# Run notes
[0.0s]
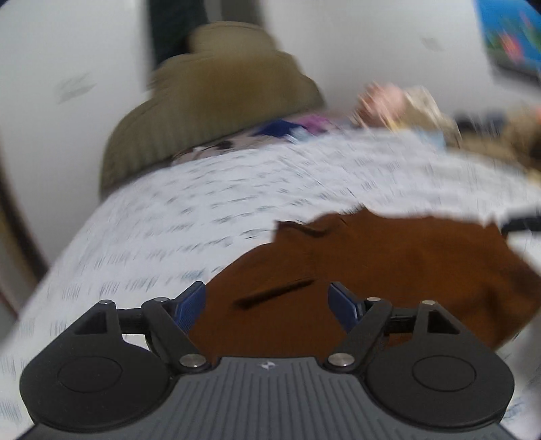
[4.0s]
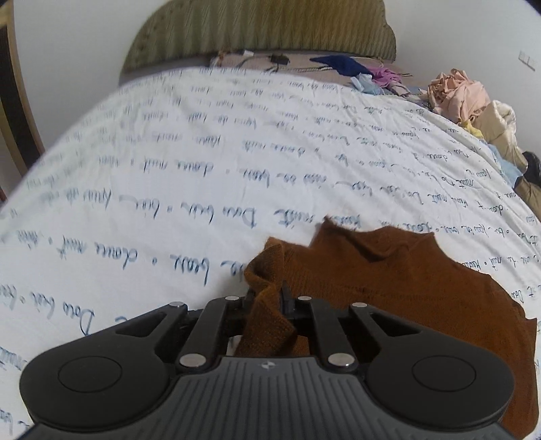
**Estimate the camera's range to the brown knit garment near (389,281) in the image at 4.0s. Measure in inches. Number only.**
9

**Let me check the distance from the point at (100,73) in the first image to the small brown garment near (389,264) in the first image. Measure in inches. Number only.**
53

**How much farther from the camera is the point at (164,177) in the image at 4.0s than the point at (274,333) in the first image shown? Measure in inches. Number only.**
2

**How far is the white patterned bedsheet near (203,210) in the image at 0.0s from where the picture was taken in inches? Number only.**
19

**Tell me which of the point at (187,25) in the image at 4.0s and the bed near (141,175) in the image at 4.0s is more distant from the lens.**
point at (187,25) in the image at 4.0s

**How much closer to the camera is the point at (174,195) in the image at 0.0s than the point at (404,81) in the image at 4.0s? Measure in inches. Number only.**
24

